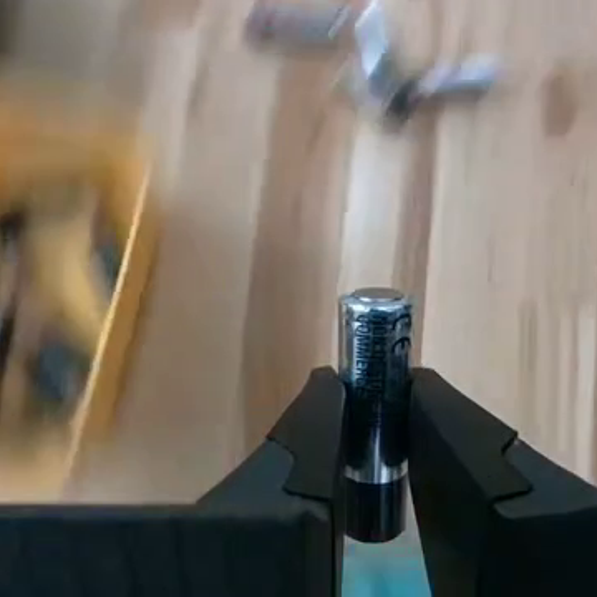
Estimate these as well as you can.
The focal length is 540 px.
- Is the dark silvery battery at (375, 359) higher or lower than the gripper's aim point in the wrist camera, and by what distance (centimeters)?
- up 1.5 centimetres
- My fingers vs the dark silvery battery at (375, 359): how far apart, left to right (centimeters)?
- left 0.3 centimetres
